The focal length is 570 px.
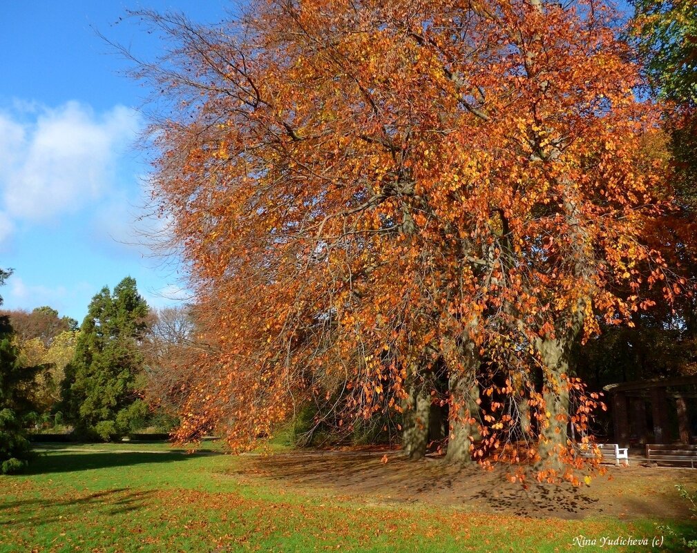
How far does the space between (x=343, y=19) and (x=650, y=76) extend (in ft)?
37.3

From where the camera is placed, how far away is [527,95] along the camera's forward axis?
37.6 ft

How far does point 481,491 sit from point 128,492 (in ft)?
30.9

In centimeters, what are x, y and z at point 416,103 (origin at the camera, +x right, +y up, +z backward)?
(129, 330, -1088)

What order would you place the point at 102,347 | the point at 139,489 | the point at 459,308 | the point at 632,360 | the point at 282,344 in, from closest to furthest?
the point at 459,308, the point at 282,344, the point at 139,489, the point at 632,360, the point at 102,347

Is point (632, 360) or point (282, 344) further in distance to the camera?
point (632, 360)

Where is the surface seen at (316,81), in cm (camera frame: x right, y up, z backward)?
(-66, 405, -1184)

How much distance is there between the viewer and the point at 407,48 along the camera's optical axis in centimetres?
1134

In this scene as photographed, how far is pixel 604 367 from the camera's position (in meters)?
36.0

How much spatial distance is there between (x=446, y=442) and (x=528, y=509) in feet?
32.0

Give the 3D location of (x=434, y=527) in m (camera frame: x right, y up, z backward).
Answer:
(1.56, -4.58, -10.40)

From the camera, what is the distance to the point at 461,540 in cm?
932

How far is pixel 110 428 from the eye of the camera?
3781cm

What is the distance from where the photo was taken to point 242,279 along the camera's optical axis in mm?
11125

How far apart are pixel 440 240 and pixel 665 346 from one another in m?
20.4

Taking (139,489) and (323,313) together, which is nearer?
(323,313)

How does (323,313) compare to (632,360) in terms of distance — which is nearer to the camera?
(323,313)

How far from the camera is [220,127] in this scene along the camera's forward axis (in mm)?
10727

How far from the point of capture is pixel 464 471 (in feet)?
55.5

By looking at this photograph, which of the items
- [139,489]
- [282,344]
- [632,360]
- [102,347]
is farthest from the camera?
[102,347]

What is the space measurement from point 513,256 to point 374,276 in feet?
9.21

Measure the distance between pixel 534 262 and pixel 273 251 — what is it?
6.10m

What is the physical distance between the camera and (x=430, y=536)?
380 inches
